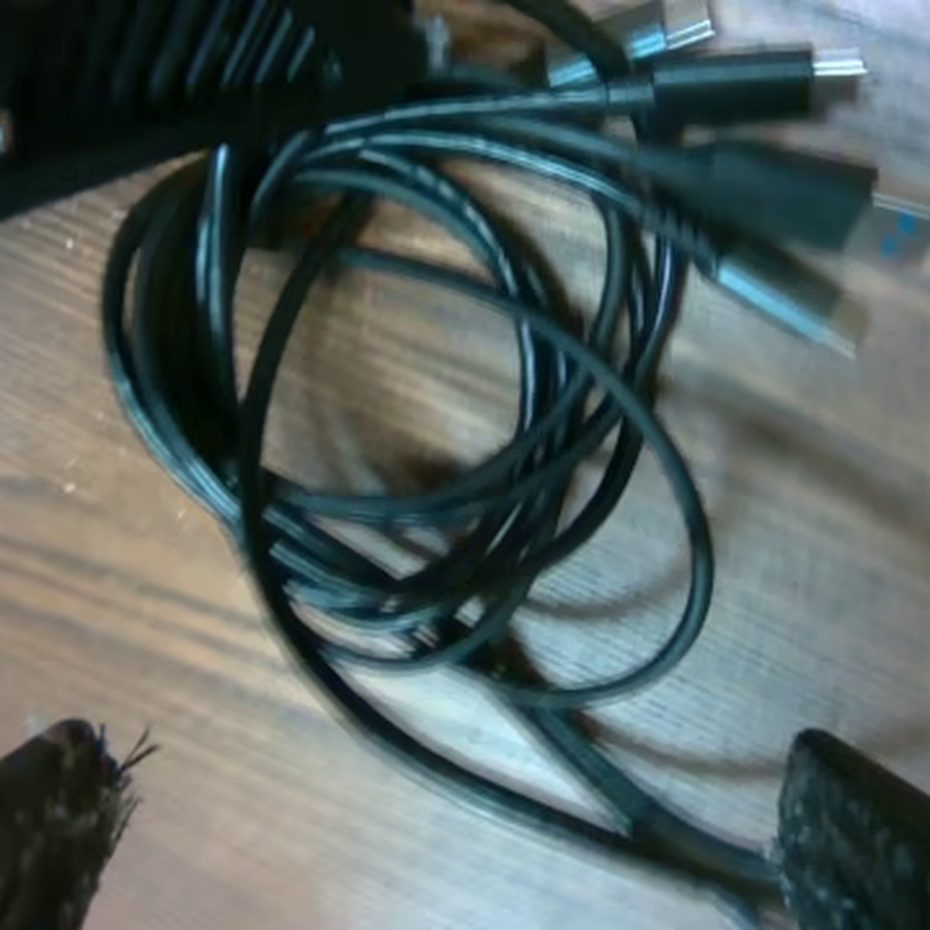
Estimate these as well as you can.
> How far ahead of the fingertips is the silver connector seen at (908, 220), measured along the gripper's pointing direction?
Around 69mm to go.
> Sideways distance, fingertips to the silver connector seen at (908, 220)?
73mm right, roughly.
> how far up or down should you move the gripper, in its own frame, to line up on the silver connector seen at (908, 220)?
The silver connector seen at (908, 220) is 50mm up.
